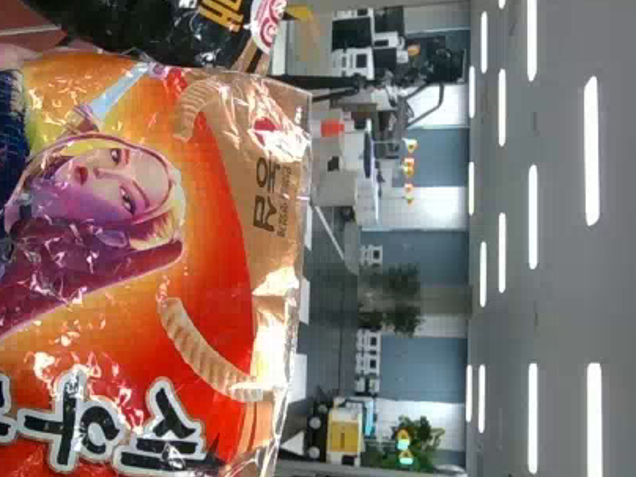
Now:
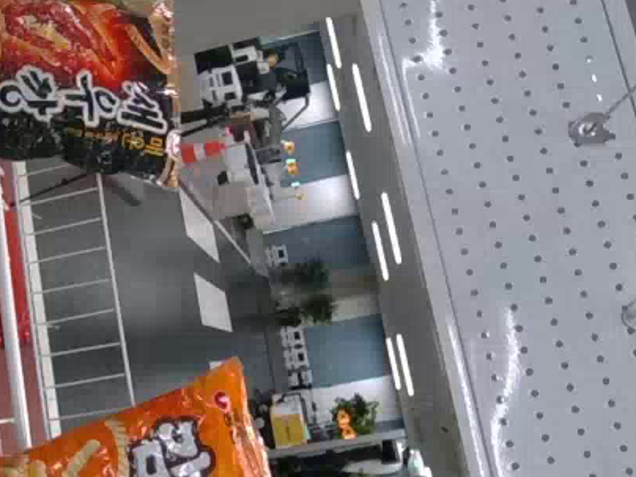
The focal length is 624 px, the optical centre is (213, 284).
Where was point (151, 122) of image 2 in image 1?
out of view
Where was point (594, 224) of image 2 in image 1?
out of view
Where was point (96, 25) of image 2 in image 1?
out of view
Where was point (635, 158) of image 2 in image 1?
out of view
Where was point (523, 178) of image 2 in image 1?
out of view
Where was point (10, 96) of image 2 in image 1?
out of view
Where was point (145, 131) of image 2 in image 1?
out of view
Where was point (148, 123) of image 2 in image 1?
out of view
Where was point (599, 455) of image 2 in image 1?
out of view
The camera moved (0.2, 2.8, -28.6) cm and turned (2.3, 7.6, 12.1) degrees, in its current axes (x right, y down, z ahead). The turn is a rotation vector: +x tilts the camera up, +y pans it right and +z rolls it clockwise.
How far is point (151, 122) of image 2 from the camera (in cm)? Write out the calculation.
Same point in image 1: out of view, so can't triangulate
Depth ≈ 51.1 cm
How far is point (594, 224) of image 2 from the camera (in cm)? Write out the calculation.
Same point in image 1: out of view, so can't triangulate
Depth ≈ 47.1 cm
